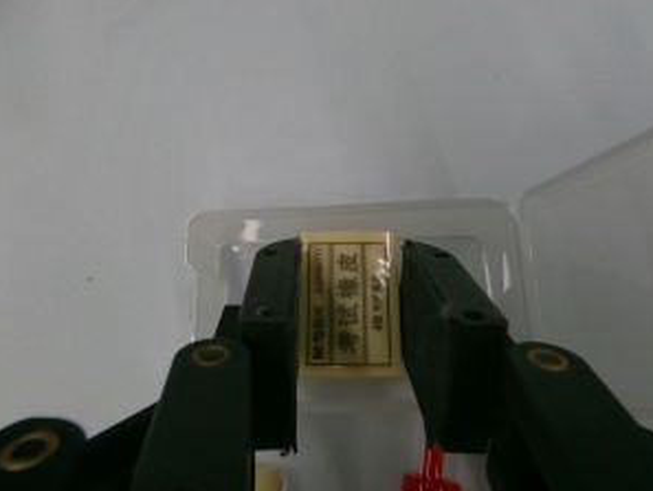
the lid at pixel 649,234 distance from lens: 12.2 cm
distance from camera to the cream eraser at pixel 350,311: 8.9 cm
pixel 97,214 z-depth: 13.2 cm
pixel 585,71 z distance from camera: 13.7 cm
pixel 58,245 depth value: 13.0 cm
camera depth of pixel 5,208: 13.5 cm
